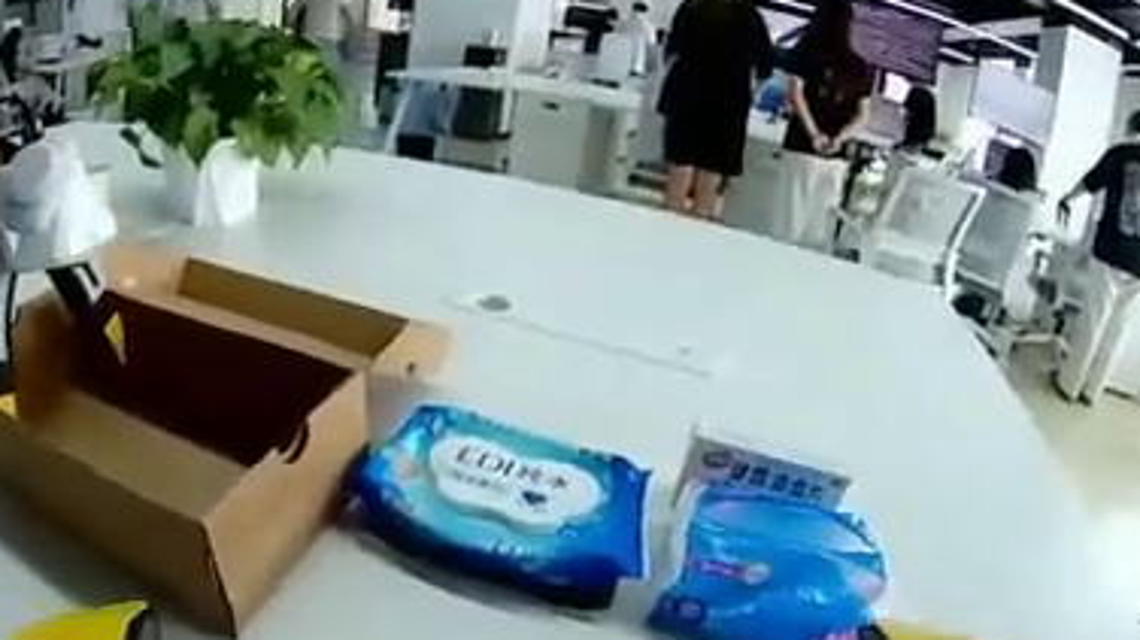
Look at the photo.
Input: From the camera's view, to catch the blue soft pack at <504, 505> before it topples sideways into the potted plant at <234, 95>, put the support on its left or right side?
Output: Left
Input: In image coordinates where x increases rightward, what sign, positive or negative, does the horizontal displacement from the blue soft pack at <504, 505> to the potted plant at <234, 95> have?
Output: Negative
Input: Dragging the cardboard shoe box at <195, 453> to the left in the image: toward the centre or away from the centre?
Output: Away from the centre
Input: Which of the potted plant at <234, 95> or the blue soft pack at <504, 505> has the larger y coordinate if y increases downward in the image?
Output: The blue soft pack
